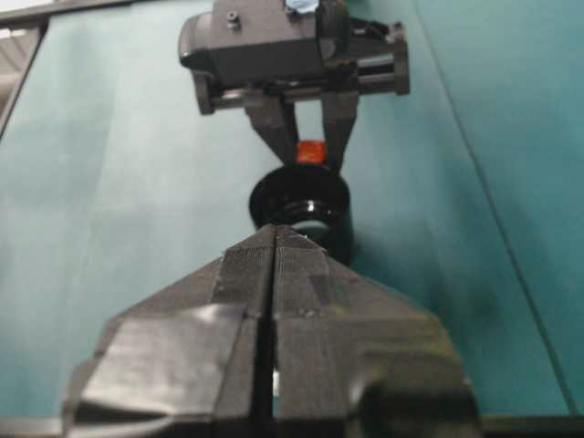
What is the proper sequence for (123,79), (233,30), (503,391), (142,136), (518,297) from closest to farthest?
(233,30)
(503,391)
(518,297)
(142,136)
(123,79)

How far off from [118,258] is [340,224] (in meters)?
0.195

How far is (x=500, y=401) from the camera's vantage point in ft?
1.178

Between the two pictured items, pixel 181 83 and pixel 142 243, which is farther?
pixel 181 83

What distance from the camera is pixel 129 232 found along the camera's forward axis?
1.590ft

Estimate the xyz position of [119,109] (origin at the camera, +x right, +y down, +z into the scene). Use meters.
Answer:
(-0.193, -0.142, 0.595)

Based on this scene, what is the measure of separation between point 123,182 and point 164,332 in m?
0.488

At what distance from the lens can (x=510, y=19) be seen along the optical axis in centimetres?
62.7

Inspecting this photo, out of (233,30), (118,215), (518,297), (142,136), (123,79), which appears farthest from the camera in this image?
(123,79)

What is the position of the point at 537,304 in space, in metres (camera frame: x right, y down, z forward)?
(0.165, 0.042, 0.401)

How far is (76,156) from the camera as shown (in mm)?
556

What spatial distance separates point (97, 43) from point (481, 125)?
464 millimetres

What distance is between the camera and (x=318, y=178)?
42.6cm

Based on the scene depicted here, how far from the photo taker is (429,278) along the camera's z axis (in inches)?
16.68

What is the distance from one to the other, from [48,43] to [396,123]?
0.454m

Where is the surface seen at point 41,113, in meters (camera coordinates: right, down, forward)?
(-0.281, -0.142, 0.607)

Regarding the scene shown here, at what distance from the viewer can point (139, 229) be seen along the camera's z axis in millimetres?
485

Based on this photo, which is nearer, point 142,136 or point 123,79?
point 142,136

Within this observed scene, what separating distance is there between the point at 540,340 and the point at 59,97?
54.1 cm

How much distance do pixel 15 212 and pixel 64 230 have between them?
0.199 feet

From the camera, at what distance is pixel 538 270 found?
418 mm

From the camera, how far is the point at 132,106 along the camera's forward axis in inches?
23.51

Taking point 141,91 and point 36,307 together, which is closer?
point 36,307
